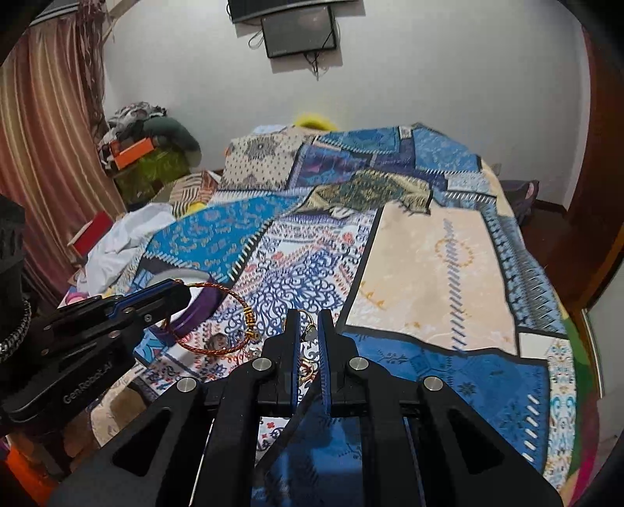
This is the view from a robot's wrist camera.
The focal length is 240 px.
What's the camera depth reading for point column 148, row 99? I need it in millimeters. No need to be exact.
Answer: Maybe 1296 mm.
Where along the depth axis is point column 194, row 312, counting from the camera? I need it in millimeters. No need to be exact.
Answer: The camera is 242 mm from point column 194, row 312.
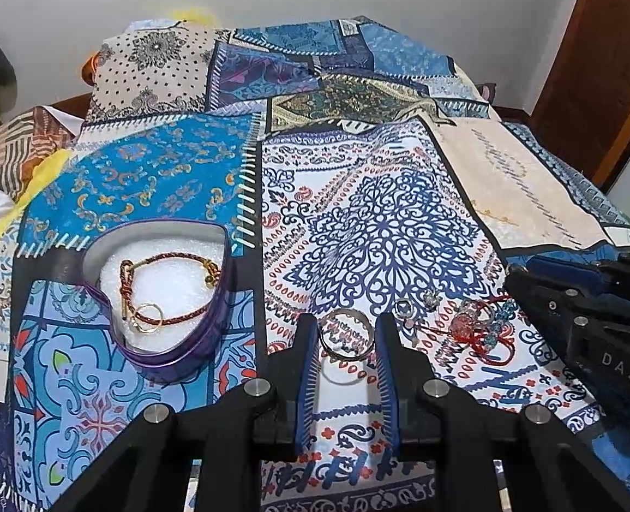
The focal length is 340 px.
What's the camera depth reading for point column 409, row 77? I need it in millimeters. No need to be exact.
Answer: Maybe 605 mm.
Where along the depth axis is point column 116, row 133, counting from the camera? I need it in millimeters. No need to be exact.
Answer: The camera is 435 mm from point column 116, row 133.
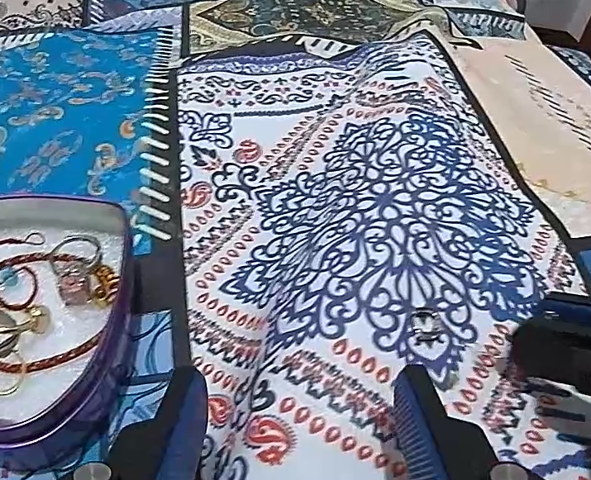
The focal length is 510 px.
What's the camera depth reading for point column 417, row 68? I need it in millimeters. No need to be exact.
Answer: Maybe 261 mm.
Where along the depth axis is point column 360, row 453, counting from the camera? I need it in millimeters. No need to be exact.
Answer: The camera is 127 mm from point column 360, row 453.
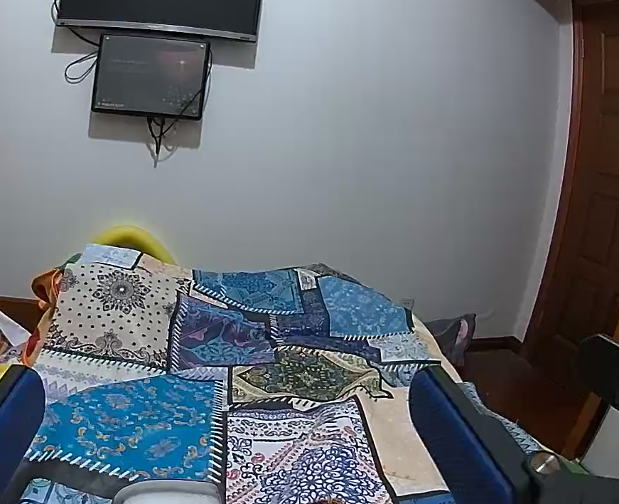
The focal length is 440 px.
What's the camera depth reading for point column 114, row 93? I need it in millimeters. No need to be exact.
Answer: Maybe 1324 mm.
Where along the depth axis is point column 444, row 182, counting from the camera? I need it in millimeters. No need to be exact.
Answer: The camera is 1920 mm from point column 444, row 182.
